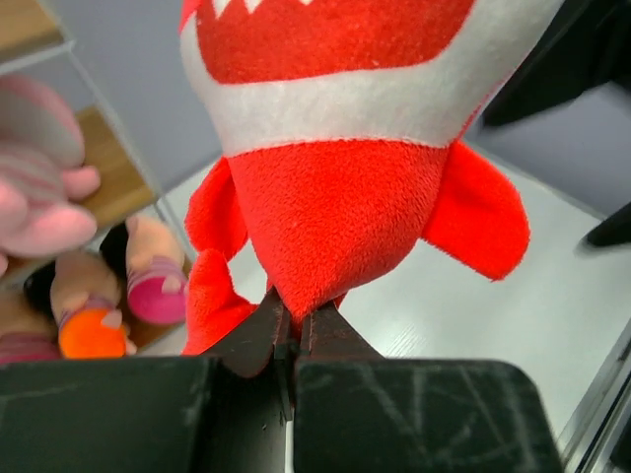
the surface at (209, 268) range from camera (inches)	5.1
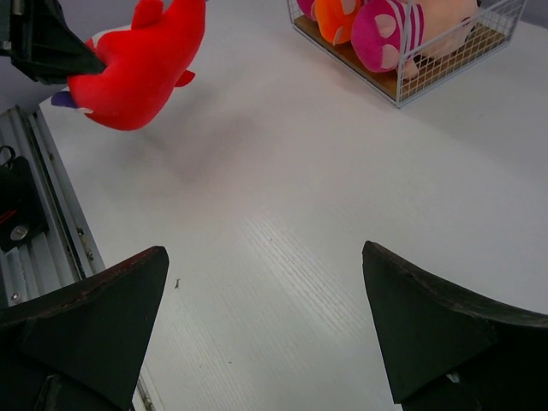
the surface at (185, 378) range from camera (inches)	13.6
